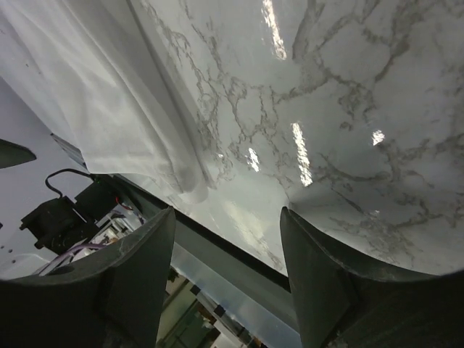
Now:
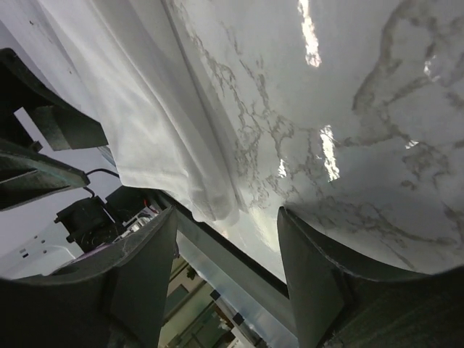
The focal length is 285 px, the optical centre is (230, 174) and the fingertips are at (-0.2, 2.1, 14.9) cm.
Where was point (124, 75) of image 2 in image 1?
[82, 54]
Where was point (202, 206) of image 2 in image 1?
[169, 179]
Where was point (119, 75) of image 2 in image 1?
[77, 56]
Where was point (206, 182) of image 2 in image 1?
[171, 155]
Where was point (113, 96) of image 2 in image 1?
[73, 80]
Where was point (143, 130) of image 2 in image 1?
[107, 113]
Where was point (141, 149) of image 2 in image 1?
[106, 134]
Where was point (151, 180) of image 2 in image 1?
[118, 164]
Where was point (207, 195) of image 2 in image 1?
[173, 168]
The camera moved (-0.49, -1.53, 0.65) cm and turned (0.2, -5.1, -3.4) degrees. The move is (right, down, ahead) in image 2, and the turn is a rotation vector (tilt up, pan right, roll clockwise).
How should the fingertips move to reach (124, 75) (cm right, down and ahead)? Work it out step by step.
Same point in image 1: (82, 54)
Lens distortion: small
Corrected for the turn = (82, 54) rotated by (-0.2, 5.1, 3.4) degrees = (120, 52)
Parallax in y = 52 - 75 = -23 px
Pixels from centre = 52 - 174 = -122 px
Depth = (focal length * move down - pixels from centre * move ahead) / parallax = (285 * (-1.53) - (-122) * 0.65) / (-23) = (-436.05 - (-79.3)) / (-23) = -356.75 / (-23) = 15.5 cm
Right of the camera = (x - centre x) * depth / focal length = (124 - 230) * 15.5 / 285 = -5.8 cm
Down from the camera = (y - centre y) * depth / focal length = (75 - 174) * 15.5 / 285 = -5.4 cm
From the fingertips = (right, down, depth) - fingertips = (-5.8, -5.4, 15.5) - (-0.2, 2.1, 14.9) = (-5.6, -7.5, 0.6) cm
Would closing now pinch that exact spot? no
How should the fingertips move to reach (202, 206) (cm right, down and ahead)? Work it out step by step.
Same point in image 1: (169, 179)
Lens distortion: small
Corrected for the turn = (169, 179) rotated by (-0.2, 5.1, 3.4) degrees = (195, 177)
Parallax in y = 177 - 206 = -29 px
Pixels from centre = 177 - 174 = 3 px
Depth = (focal length * move down - pixels from centre * move ahead) / parallax = (285 * (-1.53) - 3 * 0.65) / (-29) = (-436.05 - 1.95) / (-29) = -438 / (-29) = 15.1 cm
Right of the camera = (x - centre x) * depth / focal length = (202 - 230) * 15.1 / 285 = -1.5 cm
Down from the camera = (y - centre y) * depth / focal length = (206 - 174) * 15.1 / 285 = 1.7 cm
From the fingertips = (right, down, depth) - fingertips = (-1.5, 1.7, 15.1) - (-0.2, 2.1, 14.9) = (-1.3, -0.4, 0.2) cm
Would closing now pinch that exact spot? yes
